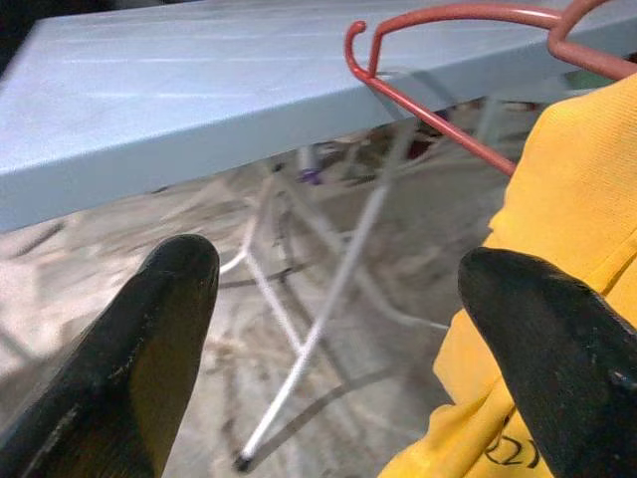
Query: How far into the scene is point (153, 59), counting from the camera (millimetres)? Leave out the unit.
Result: 489
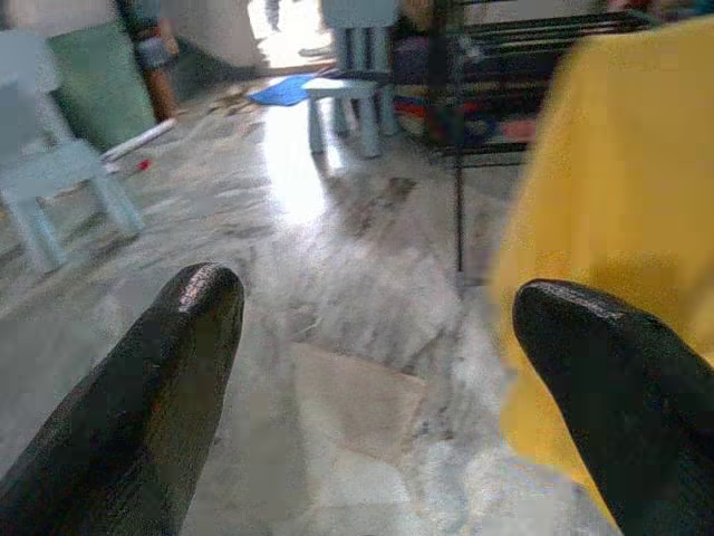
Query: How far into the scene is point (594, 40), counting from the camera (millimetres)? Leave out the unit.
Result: 320
